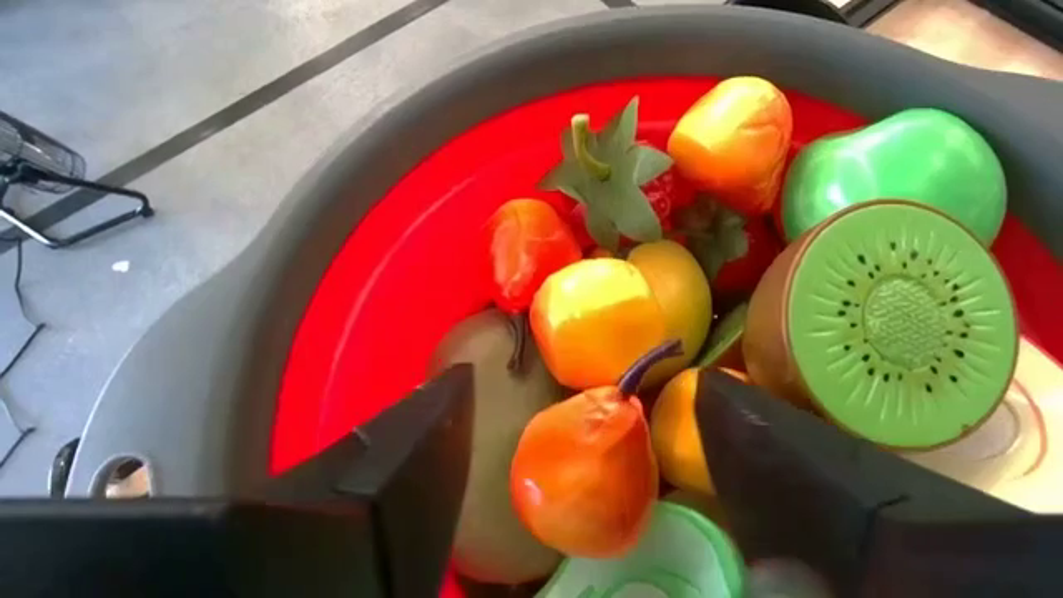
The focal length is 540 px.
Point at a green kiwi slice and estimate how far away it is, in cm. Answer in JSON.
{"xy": [902, 331], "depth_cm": 9.8}
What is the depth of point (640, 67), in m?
0.14
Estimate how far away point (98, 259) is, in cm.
139.2
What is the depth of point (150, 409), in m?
0.10
